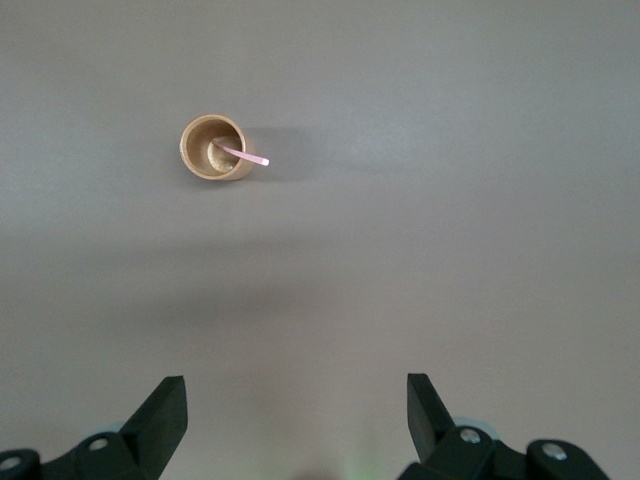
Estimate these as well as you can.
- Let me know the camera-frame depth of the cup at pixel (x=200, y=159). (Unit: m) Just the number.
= 0.555
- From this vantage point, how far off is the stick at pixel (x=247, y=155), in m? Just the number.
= 0.524
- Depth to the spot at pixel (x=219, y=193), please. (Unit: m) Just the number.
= 0.619
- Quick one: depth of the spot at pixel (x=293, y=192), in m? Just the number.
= 0.620
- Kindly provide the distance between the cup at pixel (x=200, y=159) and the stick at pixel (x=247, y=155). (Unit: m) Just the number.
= 0.080
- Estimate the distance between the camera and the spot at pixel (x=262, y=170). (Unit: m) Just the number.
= 0.614
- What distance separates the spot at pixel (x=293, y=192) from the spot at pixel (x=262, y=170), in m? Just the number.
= 0.060
